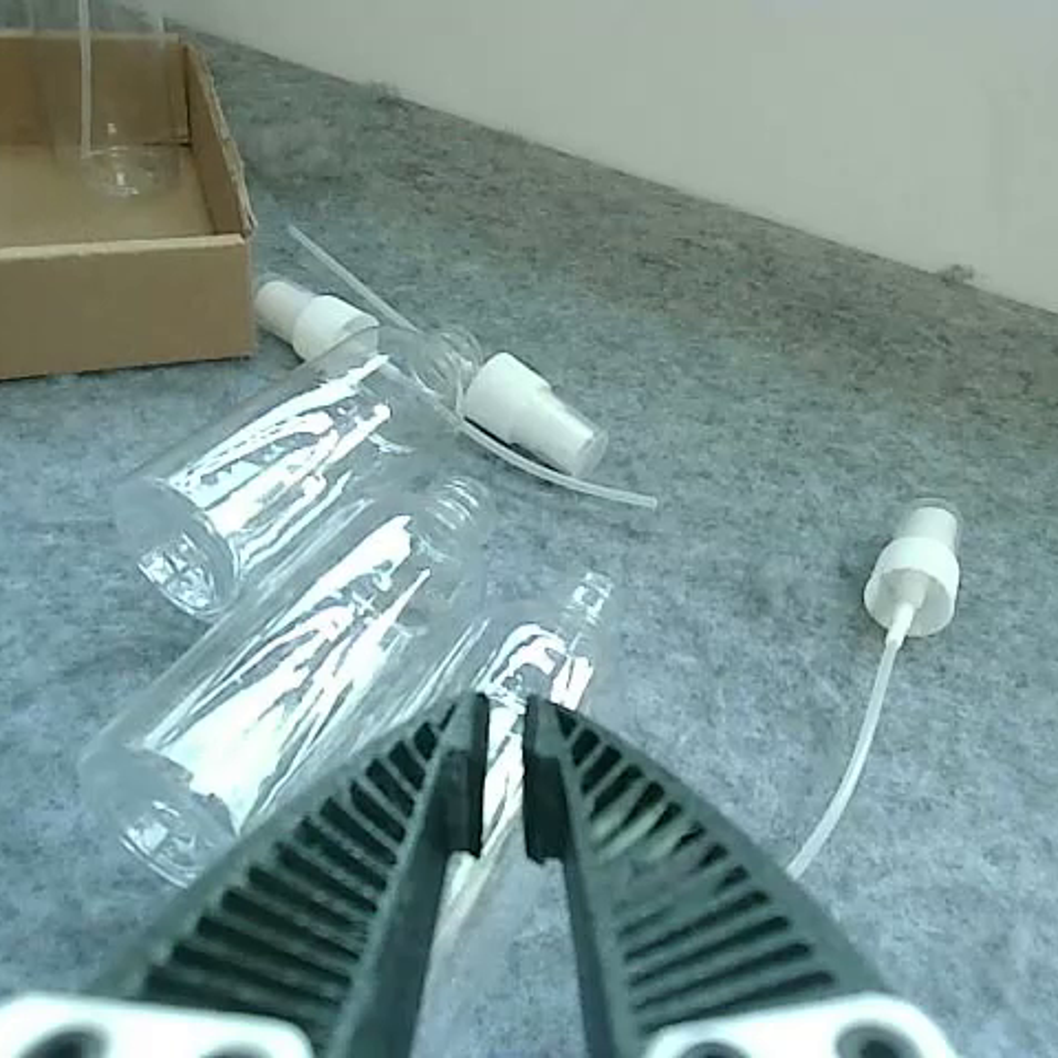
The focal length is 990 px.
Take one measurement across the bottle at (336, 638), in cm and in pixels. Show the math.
Real size: about 10.9 cm
Opposite edges: (115, 830), (487, 508)
Size in the image = sqrt((487 - 115)^2 + (830 - 508)^2) = 492 px
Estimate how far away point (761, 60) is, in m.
0.395
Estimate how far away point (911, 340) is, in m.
0.378
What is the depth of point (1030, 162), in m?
0.382
